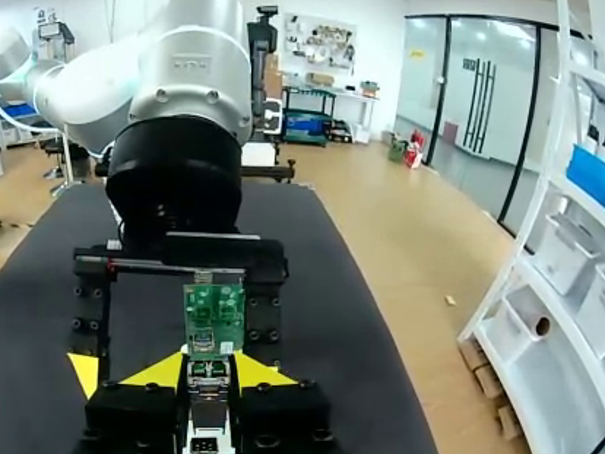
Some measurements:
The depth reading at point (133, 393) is 0.067 m.
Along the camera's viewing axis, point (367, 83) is 4.036 m out.
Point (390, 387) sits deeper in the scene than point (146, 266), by 0.191 m.
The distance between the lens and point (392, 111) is 4.437 m.
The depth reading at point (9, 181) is 2.123 m.
